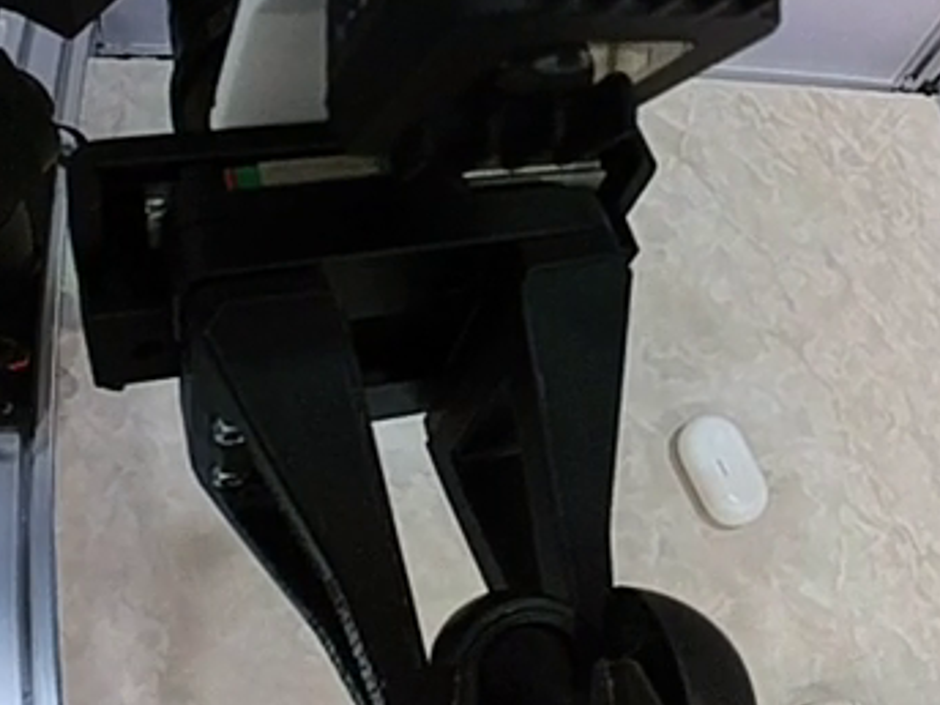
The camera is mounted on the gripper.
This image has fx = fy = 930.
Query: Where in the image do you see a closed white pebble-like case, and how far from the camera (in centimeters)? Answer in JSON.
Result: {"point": [720, 471], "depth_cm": 49.8}
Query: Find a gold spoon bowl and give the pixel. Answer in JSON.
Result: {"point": null}
